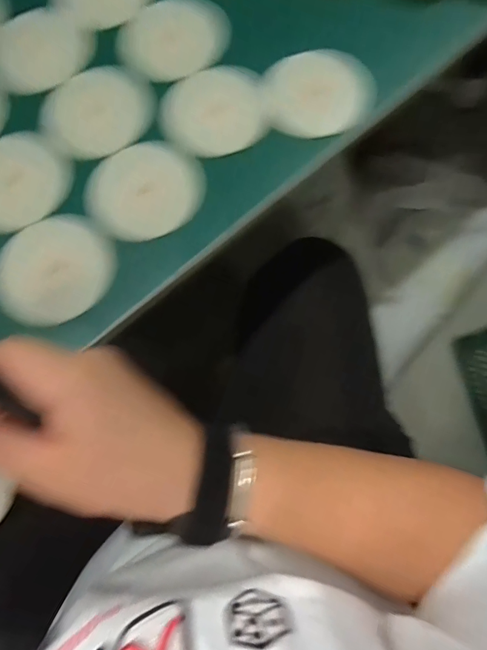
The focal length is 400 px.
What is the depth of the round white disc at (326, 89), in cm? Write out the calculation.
Opposite edges: (265, 94), (375, 94)
Actual size ~ 9.9 cm
Size in the image = 375 - 265 = 110 px
Depth = focal length * actual size / size in the image = 400 * 9.9 / 110 = 36.0 cm
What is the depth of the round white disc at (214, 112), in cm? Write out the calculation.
Opposite edges: (159, 118), (267, 118)
Actual size ~ 9.5 cm
Size in the image = 267 - 159 = 108 px
Depth = focal length * actual size / size in the image = 400 * 9.5 / 108 = 35.2 cm
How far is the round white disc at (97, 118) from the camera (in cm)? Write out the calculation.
Opposite edges: (41, 113), (154, 113)
Actual size ~ 10.1 cm
Size in the image = 154 - 41 = 113 px
Depth = focal length * actual size / size in the image = 400 * 10.1 / 113 = 35.8 cm
